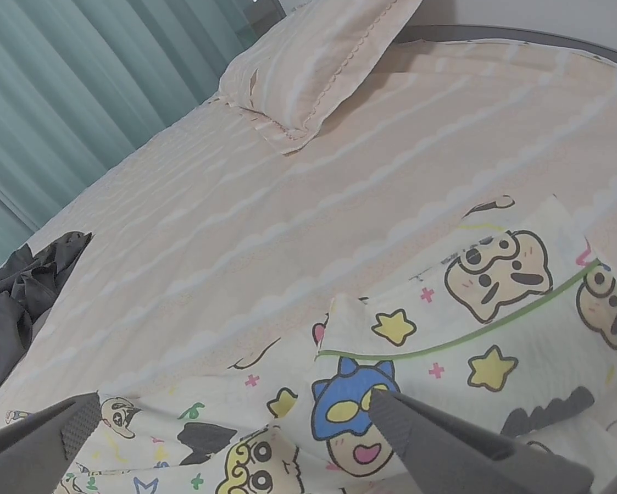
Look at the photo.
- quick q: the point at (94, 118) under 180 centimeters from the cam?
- Yes
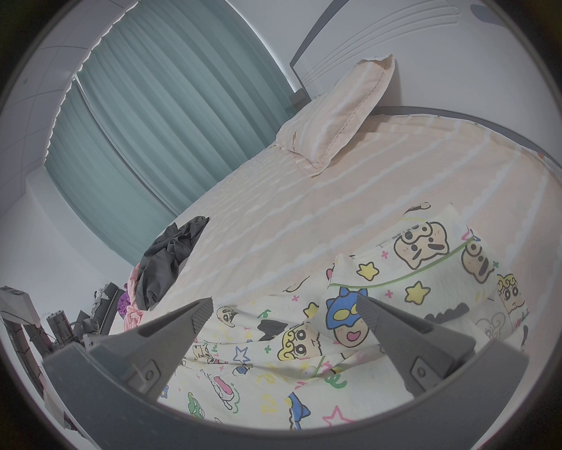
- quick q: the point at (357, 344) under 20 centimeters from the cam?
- Yes
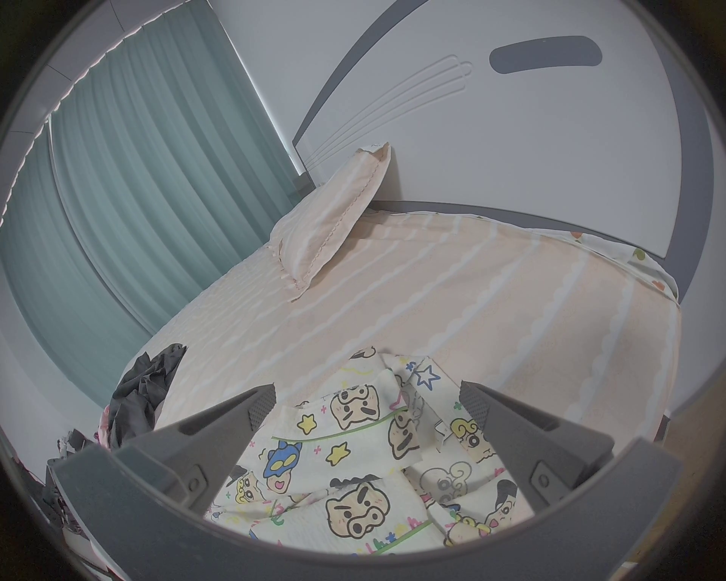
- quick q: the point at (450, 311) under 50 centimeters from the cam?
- Yes
